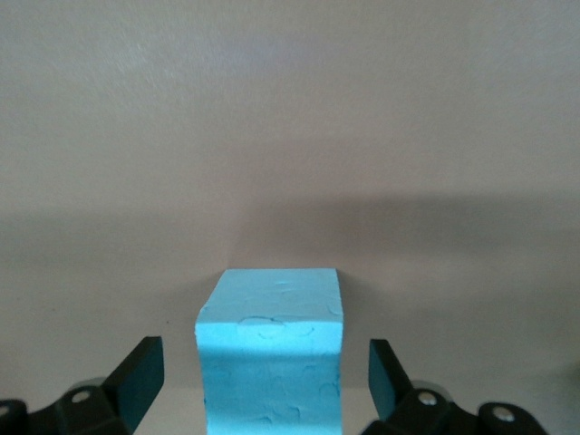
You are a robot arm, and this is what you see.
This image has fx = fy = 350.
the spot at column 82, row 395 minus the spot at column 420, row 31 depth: -0.05 m
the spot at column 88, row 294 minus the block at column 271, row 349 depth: 0.07 m
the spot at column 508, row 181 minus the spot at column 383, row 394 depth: 0.05 m
